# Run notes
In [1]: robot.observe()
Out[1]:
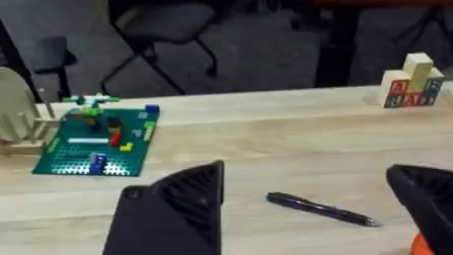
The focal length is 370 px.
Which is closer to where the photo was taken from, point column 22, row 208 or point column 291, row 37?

point column 22, row 208

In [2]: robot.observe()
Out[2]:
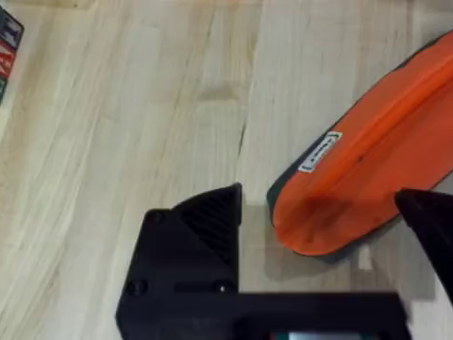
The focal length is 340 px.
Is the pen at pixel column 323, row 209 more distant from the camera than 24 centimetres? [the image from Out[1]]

yes

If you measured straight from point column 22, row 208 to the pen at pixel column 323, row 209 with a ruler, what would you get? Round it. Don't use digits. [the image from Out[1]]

forty centimetres

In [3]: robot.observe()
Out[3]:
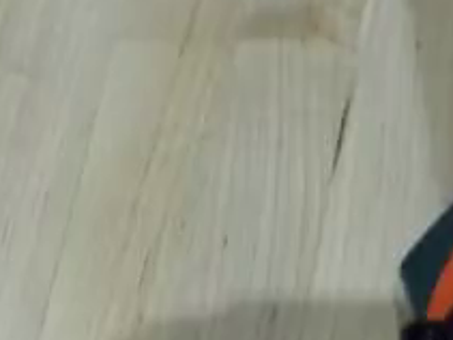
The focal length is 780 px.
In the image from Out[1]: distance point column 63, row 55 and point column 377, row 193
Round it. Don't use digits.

one hundred two centimetres

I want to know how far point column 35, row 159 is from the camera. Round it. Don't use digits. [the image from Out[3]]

thirty-one centimetres

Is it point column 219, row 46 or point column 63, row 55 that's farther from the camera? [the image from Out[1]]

point column 219, row 46

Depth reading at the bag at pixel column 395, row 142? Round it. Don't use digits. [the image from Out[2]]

twenty centimetres

